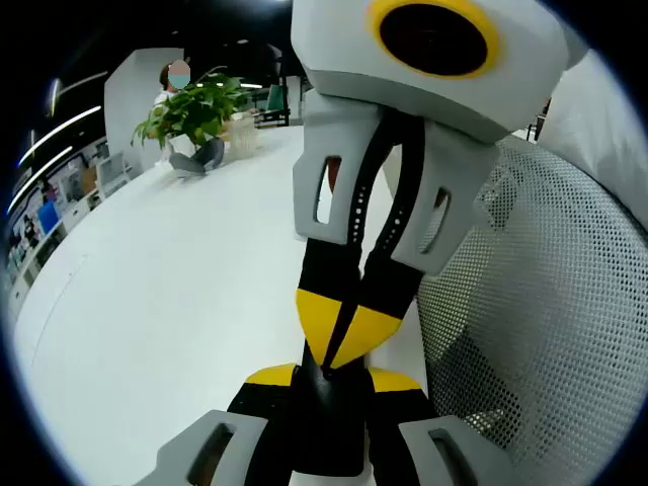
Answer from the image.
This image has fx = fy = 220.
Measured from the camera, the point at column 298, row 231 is 4 inches away.
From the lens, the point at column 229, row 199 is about 13 inches away.
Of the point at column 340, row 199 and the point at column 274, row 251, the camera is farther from the point at column 274, row 251.
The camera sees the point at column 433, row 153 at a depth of 3 inches.
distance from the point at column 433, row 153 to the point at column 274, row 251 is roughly 7 inches
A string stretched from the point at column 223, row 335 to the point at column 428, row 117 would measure 7 inches.
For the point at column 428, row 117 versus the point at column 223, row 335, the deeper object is the point at column 223, row 335.
